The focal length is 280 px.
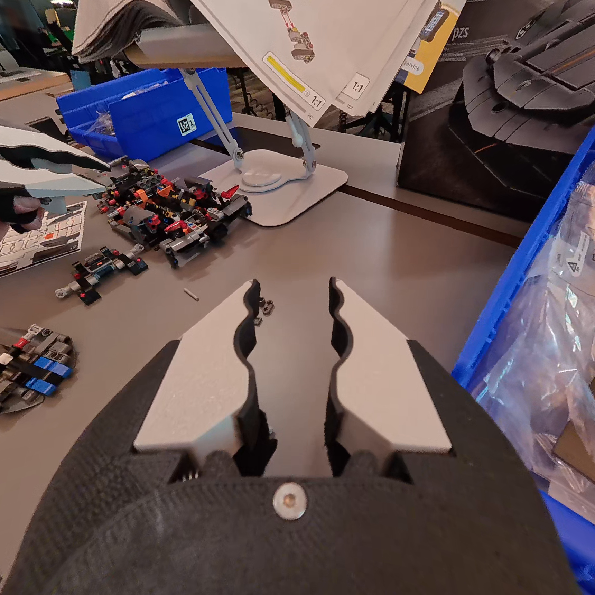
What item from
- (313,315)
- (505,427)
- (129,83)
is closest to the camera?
(505,427)

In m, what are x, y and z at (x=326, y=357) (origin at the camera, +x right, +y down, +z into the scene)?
(0.023, 0.049, 0.224)

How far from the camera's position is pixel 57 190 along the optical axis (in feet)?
0.924

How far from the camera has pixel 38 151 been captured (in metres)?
0.291

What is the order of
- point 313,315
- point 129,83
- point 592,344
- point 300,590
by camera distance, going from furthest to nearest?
point 129,83 → point 313,315 → point 592,344 → point 300,590

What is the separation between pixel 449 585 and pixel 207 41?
39.9 centimetres

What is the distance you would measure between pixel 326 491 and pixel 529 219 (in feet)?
1.217

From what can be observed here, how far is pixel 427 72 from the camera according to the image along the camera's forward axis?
0.225m

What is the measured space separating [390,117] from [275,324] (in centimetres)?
248.0

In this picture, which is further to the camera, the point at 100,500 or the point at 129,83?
the point at 129,83

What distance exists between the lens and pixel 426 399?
0.072 meters

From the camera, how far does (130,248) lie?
0.362 m

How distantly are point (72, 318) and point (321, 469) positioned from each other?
0.946 feet

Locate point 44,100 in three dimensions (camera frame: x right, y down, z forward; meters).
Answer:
(-1.061, -0.818, 1.186)

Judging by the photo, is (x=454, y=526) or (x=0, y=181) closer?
(x=454, y=526)

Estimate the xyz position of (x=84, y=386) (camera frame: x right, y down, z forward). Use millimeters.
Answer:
(-179, 76, 228)

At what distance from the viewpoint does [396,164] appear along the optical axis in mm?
436

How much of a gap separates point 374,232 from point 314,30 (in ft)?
0.608

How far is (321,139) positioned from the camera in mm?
538

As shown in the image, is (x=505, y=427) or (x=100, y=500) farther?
(x=505, y=427)

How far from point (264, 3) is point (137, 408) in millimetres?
313

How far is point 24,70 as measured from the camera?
182.6 cm

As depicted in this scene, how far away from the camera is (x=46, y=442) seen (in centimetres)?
20.0
